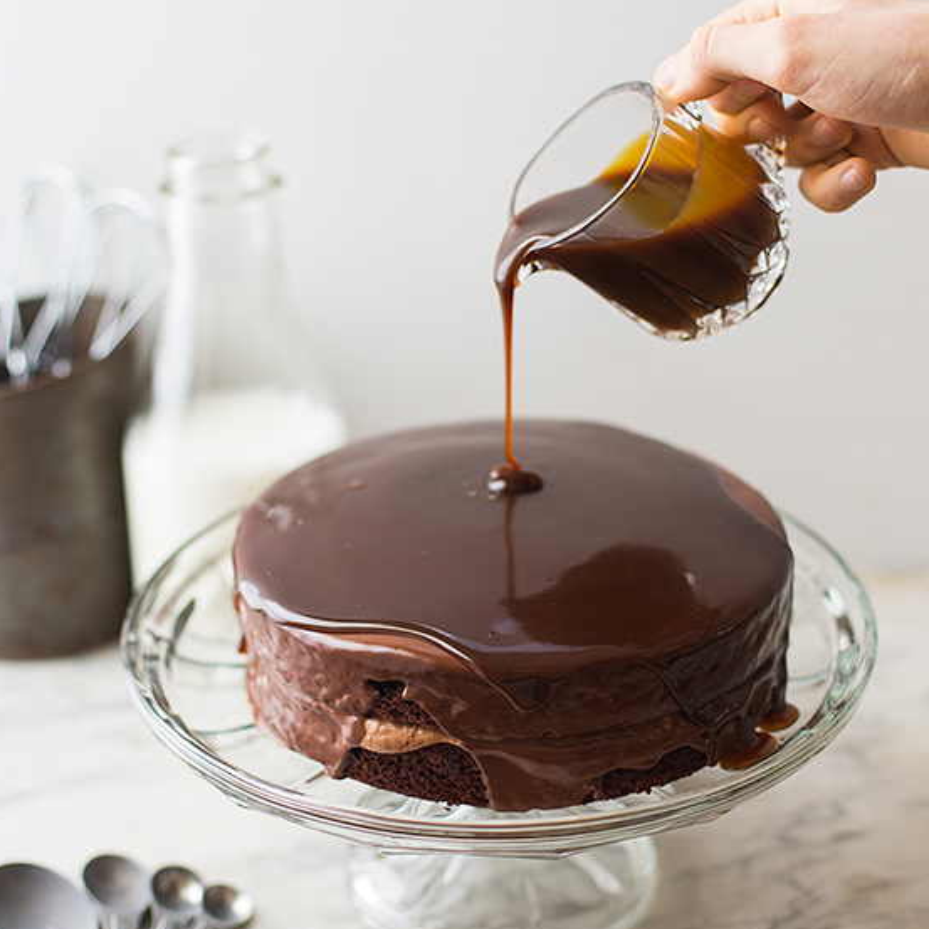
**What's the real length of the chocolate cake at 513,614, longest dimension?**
Taking its longest dimension, the chocolate cake at 513,614 measures about 18.7 cm.

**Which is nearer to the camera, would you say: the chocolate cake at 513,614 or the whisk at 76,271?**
In the depth comparison of the chocolate cake at 513,614 and the whisk at 76,271, the closer one is the chocolate cake.

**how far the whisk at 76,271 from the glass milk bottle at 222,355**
distance from the whisk at 76,271 to the glass milk bottle at 222,355 is roughly 10.2 cm

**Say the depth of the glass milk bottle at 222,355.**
Looking through the camera, the glass milk bottle at 222,355 is about 92.7 cm away.

